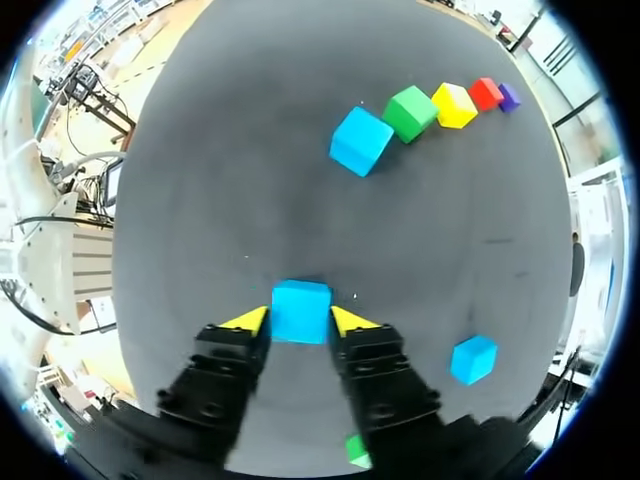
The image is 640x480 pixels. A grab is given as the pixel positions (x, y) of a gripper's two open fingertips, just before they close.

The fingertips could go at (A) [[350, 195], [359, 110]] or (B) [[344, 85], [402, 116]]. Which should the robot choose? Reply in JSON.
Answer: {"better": "A", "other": "misses"}

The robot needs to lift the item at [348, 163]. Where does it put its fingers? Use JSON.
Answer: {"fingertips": [[326, 129], [390, 168]]}

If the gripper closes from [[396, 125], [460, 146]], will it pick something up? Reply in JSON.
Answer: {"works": false, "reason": "finger_hits_object"}

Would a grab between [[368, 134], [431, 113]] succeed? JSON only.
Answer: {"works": false, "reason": "blocked"}

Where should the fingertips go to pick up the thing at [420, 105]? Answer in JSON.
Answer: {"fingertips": [[381, 95], [432, 146]]}

